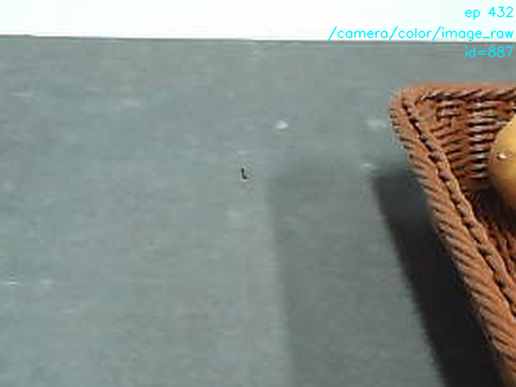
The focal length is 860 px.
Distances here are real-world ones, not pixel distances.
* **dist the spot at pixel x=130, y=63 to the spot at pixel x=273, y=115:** 6.0 inches
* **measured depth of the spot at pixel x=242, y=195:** 18.7 inches
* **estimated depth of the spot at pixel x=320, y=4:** 28.9 inches
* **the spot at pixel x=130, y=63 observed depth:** 26.9 inches
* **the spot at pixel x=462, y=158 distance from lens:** 17.8 inches
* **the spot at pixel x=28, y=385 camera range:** 12.7 inches
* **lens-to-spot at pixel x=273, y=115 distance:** 23.1 inches
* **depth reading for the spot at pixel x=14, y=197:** 18.2 inches
